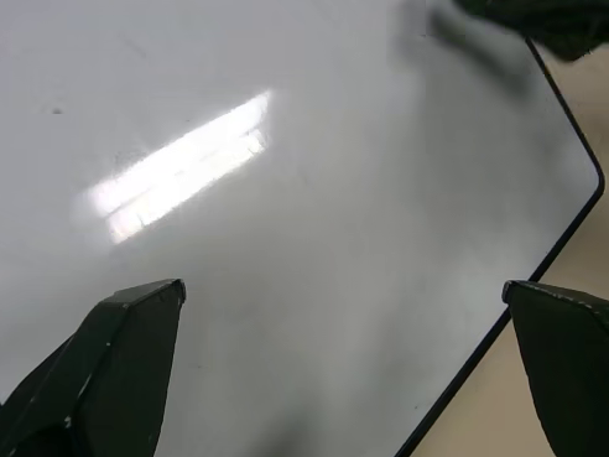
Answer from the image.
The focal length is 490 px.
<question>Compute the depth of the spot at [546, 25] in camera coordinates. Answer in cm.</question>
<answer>17.2</answer>
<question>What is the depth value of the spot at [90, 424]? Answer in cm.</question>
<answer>6.0</answer>
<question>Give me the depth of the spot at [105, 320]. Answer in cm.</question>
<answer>7.3</answer>
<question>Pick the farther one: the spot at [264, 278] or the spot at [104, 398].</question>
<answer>spot at [264, 278]</answer>
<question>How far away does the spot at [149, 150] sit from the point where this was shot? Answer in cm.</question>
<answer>14.2</answer>
